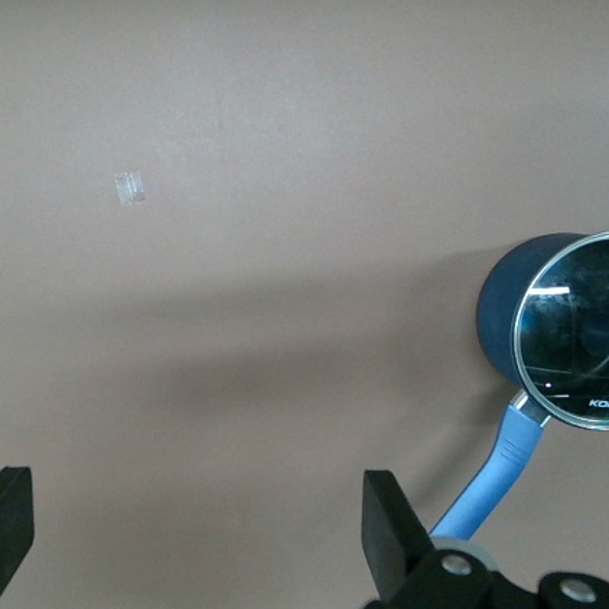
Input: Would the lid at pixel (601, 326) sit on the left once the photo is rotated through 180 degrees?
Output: Yes
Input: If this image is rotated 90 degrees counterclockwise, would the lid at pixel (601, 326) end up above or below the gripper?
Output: Above
